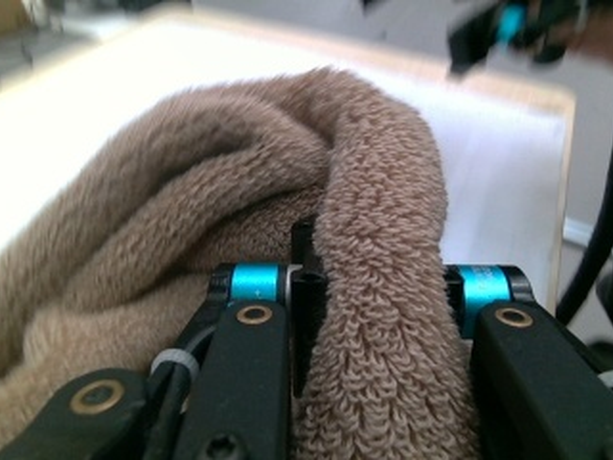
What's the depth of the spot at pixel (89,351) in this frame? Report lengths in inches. 4.2 inches
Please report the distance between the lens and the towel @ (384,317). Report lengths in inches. 2.9 inches
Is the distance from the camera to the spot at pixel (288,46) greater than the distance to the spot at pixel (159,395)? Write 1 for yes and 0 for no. 1
